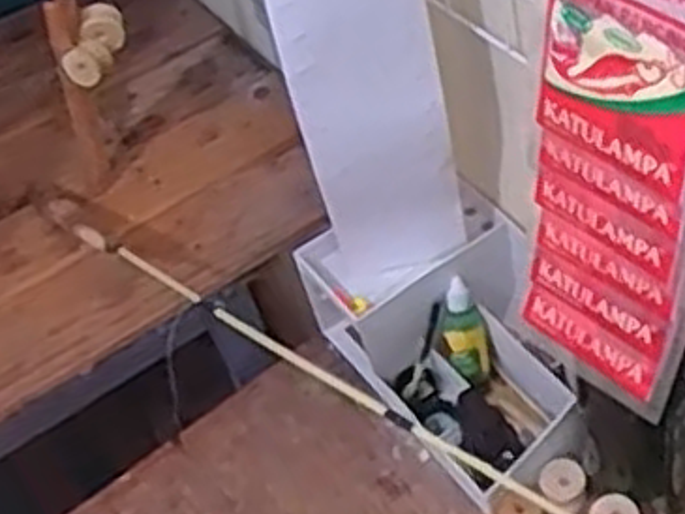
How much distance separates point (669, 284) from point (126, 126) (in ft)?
1.926

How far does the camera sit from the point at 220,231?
0.979 m

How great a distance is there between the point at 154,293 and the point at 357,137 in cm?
22.2

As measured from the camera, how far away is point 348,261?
0.917 meters

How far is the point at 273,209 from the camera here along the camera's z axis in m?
0.974

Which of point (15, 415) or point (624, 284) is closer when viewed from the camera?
point (624, 284)

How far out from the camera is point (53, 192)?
1.007m

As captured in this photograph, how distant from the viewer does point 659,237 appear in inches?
24.20

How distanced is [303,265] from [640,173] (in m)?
0.376

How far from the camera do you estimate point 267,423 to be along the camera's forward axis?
0.937 meters

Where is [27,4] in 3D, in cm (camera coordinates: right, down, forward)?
(-30.4, -24.7, 118.7)

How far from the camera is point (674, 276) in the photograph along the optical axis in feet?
2.051

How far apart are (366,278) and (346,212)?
0.285 ft

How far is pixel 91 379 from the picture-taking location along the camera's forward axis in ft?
3.063

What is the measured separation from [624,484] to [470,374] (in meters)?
0.148

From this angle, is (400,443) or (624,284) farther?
(400,443)

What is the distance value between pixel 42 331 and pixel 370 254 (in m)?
0.251

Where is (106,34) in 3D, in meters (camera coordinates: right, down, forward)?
(-0.182, -0.174, 0.941)

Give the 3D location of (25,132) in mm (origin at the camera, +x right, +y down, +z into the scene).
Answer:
(-277, -112, 1085)

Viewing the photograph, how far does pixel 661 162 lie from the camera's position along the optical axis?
574 mm

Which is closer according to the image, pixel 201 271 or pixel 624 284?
pixel 624 284
